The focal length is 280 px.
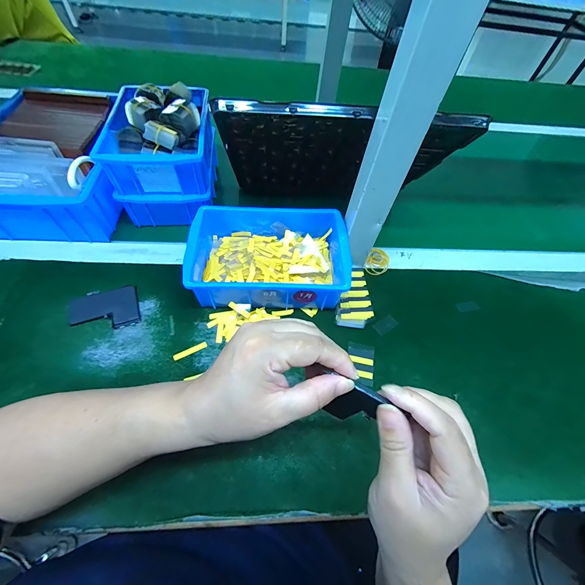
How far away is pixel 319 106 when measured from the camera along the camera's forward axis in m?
0.29

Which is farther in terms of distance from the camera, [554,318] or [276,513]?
[554,318]

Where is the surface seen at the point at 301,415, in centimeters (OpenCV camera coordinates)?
(0.5, 7.7, 17.6)

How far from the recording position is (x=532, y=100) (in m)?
1.04

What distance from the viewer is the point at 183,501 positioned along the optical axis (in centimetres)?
26.4

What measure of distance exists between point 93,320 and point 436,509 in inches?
15.44

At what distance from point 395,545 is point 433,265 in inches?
14.67

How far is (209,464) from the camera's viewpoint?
0.28m

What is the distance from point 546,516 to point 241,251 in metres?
1.12

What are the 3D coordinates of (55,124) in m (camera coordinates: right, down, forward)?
(-0.406, -0.287, 0.482)

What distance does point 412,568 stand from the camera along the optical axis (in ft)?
0.57

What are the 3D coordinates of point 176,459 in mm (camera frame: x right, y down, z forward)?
(-114, 165, 278)

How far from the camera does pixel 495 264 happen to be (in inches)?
18.21

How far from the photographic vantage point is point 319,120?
1.001 feet

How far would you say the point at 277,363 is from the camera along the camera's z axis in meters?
0.17

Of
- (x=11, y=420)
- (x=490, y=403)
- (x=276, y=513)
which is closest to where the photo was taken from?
(x=11, y=420)

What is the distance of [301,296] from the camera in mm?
351

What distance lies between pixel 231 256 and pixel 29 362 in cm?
25.8

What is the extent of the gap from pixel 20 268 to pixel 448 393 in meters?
0.59

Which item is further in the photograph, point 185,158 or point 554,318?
point 554,318

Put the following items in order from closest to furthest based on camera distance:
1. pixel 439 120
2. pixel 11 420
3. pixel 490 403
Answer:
pixel 11 420, pixel 439 120, pixel 490 403

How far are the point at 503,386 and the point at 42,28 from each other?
1.50m
